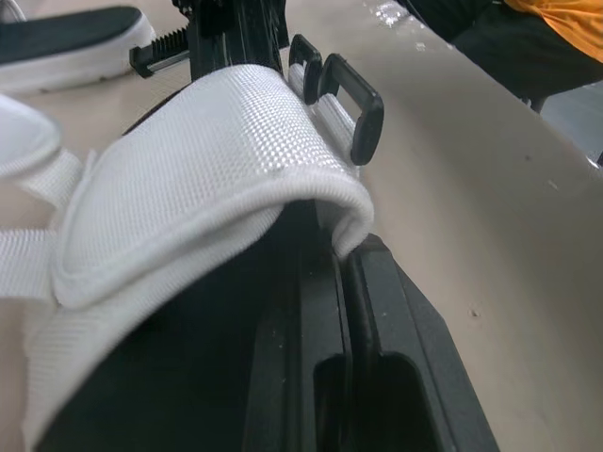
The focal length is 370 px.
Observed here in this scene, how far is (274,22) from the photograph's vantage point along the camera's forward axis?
6.24 inches

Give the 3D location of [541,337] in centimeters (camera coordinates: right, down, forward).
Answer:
(8.1, 3.9, 12.3)

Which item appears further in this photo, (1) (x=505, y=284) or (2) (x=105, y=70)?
(2) (x=105, y=70)

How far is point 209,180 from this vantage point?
67 millimetres

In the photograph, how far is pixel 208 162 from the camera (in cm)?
7.1

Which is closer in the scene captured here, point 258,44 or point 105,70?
point 258,44

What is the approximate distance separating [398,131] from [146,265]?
17.8 cm

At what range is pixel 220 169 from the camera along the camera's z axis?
0.222 ft

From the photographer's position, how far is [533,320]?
128 mm

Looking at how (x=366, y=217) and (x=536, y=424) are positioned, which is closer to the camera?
(x=366, y=217)

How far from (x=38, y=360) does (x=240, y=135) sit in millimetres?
61

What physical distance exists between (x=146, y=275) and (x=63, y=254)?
2.2 centimetres

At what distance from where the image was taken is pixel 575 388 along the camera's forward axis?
0.112 metres

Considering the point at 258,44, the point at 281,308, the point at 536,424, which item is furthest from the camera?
the point at 258,44

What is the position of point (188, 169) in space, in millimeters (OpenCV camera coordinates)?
(-22, -11, 72)

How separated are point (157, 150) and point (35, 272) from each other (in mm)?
41

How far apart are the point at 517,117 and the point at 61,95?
11.93 inches

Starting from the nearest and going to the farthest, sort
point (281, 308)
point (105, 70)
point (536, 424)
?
1. point (281, 308)
2. point (536, 424)
3. point (105, 70)

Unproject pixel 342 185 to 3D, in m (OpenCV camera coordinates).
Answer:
(0.007, -0.007, 0.067)

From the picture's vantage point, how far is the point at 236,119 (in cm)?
7.9

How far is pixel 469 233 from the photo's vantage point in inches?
6.16

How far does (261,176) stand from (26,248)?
67 millimetres

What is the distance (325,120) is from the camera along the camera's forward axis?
0.327ft
